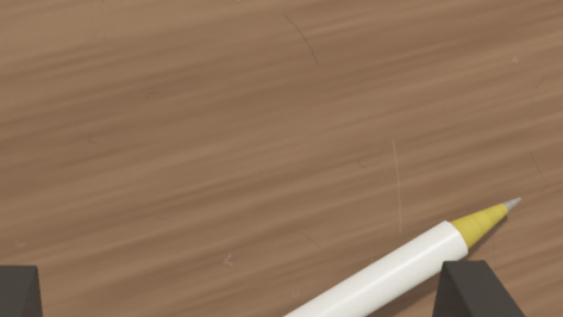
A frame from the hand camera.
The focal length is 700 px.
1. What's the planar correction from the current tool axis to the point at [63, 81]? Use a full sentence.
Getting the TCP in line with the point at [63, 81] takes 1.4in left and 1.0in up.
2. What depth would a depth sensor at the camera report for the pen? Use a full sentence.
The camera sees the pen at a depth of 6.7in.
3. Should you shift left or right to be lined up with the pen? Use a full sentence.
To line up with the pen, the gripper must shift right.
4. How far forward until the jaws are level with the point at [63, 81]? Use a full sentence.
Looking down the gripper's axis, the fingertips are behind the point at [63, 81] by 1.7in.
